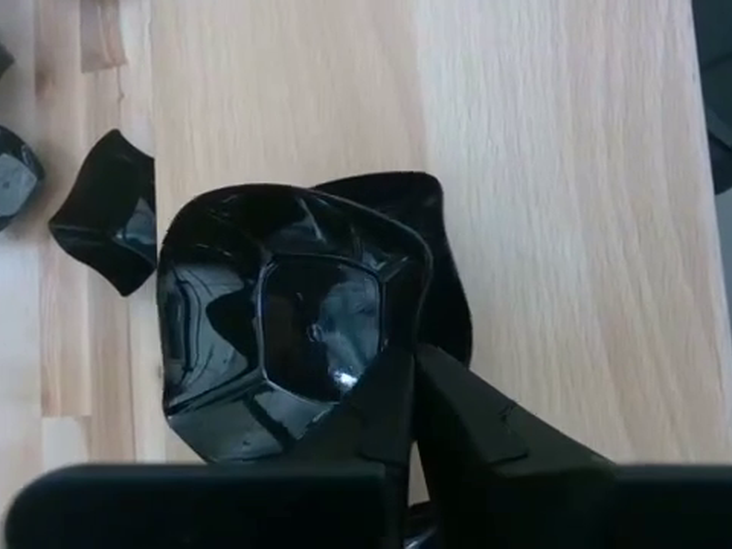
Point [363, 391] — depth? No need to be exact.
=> around 3 in
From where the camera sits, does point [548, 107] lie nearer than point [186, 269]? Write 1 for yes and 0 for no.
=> 0
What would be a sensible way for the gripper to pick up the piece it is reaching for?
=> Pinch it gently by the rim
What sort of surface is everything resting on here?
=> Light wood-grain surface
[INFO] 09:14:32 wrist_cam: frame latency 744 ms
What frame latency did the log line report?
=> The log reported a frame latency of 744 ms.
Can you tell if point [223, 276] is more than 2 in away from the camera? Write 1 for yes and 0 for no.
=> 1
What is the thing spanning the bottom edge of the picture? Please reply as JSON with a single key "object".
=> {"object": "black gripper"}
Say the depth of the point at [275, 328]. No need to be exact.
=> around 5 in
